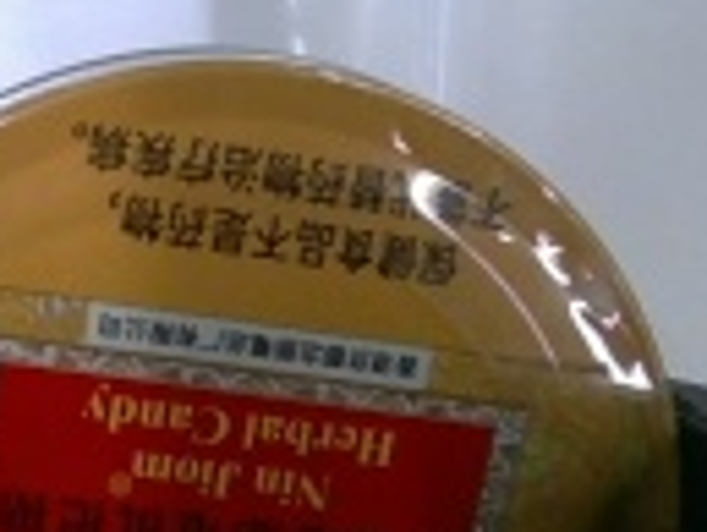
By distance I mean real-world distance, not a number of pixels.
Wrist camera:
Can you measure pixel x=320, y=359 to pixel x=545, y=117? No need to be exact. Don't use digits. two hundred six millimetres
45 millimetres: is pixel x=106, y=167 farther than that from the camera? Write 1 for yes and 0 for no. 1
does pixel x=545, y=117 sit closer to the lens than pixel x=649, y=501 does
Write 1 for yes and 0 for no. 0
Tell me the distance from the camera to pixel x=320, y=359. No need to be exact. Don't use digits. eighty-four millimetres
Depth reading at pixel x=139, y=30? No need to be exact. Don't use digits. two hundred forty-seven millimetres
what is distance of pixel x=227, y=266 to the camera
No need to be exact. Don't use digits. eighty-one millimetres
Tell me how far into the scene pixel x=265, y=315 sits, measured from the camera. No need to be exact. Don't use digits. eighty-two millimetres
